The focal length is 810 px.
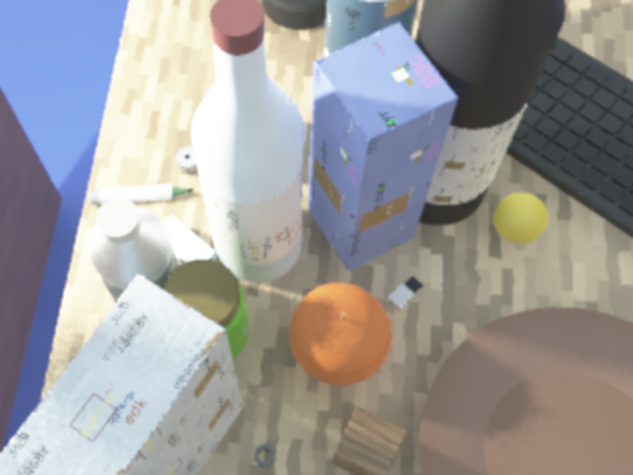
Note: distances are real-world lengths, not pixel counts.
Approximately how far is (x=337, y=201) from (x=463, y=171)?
99 millimetres

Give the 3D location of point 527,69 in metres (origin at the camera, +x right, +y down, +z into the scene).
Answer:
(0.132, -0.107, 0.536)

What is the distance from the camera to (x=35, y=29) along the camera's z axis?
5.283 feet

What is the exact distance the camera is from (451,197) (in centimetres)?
68.0

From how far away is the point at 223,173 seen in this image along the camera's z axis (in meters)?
0.533

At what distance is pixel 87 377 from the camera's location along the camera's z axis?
46.0 centimetres

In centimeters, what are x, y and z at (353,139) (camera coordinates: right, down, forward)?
(2.3, -6.4, 53.9)

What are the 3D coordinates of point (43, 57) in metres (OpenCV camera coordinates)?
(-0.553, -0.365, 1.581)

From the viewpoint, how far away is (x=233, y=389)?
58.4 centimetres

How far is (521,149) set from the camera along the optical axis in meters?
0.747

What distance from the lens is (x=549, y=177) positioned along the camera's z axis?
74.1 centimetres

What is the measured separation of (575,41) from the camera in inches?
32.15

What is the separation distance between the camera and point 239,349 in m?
0.657
